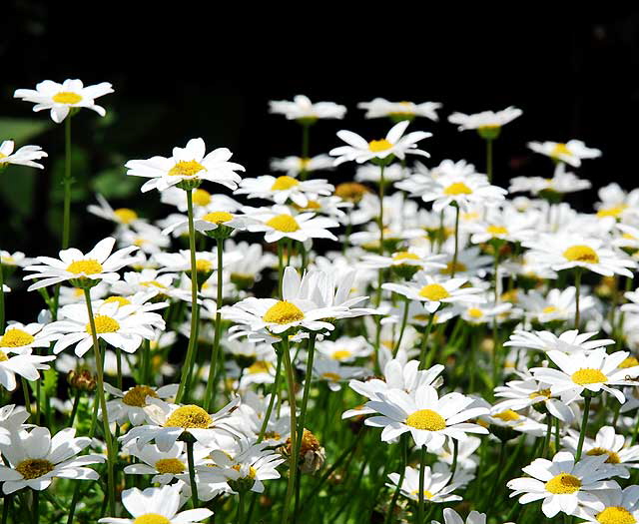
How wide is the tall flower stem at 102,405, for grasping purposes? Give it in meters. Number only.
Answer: 0.002
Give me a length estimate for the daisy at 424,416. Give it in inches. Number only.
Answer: 1.7
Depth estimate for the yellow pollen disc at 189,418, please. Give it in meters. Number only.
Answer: 0.505
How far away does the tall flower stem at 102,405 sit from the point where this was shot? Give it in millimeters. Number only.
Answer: 502
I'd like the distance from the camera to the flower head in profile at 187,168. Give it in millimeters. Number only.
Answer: 538
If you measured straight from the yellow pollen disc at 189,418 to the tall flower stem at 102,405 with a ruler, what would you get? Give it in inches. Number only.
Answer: 1.2
